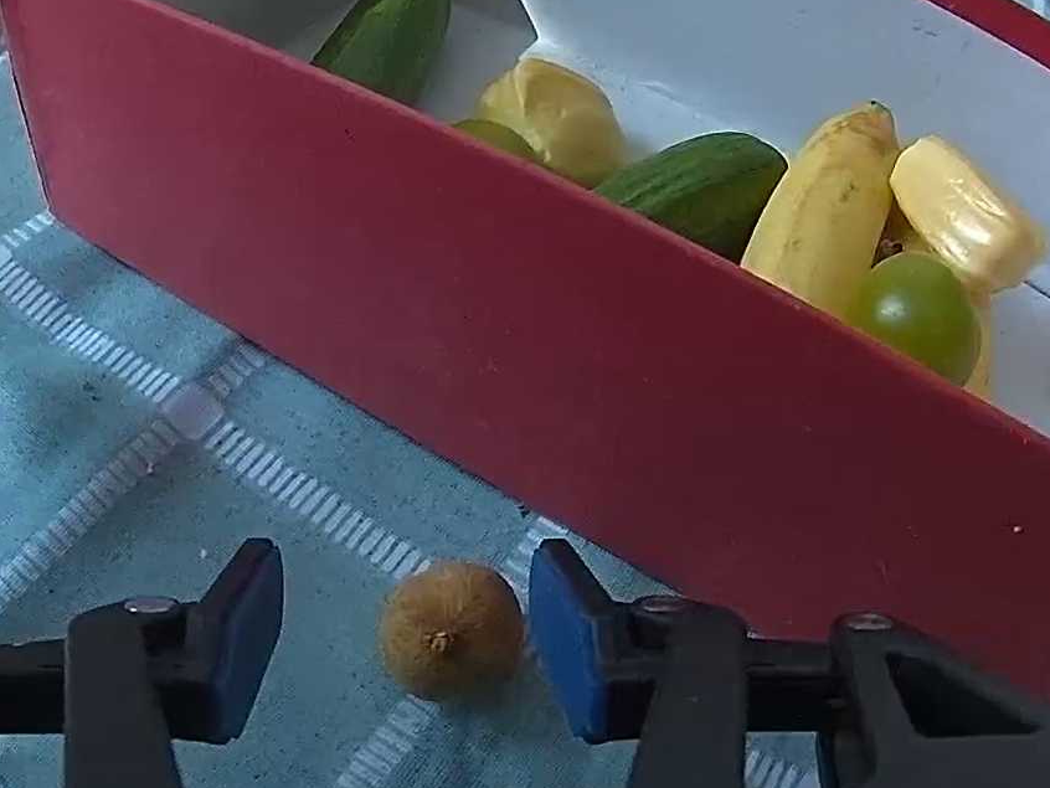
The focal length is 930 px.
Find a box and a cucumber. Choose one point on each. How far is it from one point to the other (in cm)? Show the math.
Box: at (617, 377), depth: about 17.0 cm
Cucumber: at (384, 41), depth: about 28.1 cm
Difference in the image plane: about 11.0 cm
Depth difference = 28.1 - 17.0 = 11.1 cm
Distance = sqrt(difference in the image plane^2 + depth difference^2) = sqrt(11.0^2 + 11.1^2) = 15.6 cm
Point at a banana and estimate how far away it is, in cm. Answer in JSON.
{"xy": [818, 232], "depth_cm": 22.4}
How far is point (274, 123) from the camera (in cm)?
18.2
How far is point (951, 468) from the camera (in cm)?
13.4
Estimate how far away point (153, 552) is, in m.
0.209
